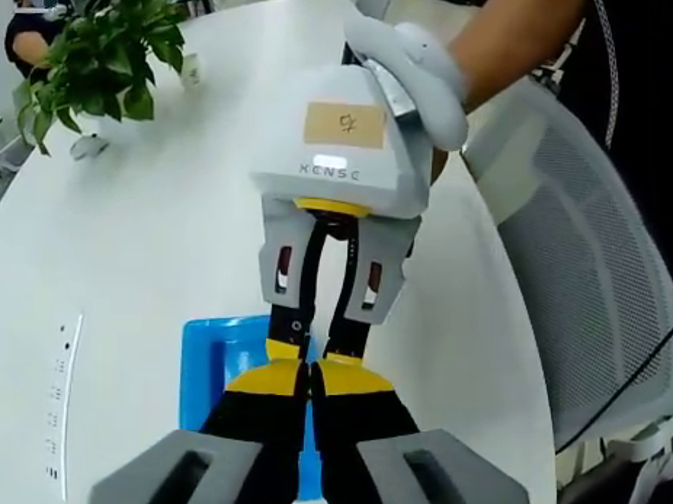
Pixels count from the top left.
If you push the blue container at (221, 347) toward the centre of the photo, on which side of it are you, right or left? Return JSON.
Answer:
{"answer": "left"}
Suppose the blue container at (221, 347) gets flicked horizontally so it crosses the whole picture before leaving. Does it go right or left? Return JSON.
Answer:
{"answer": "right"}
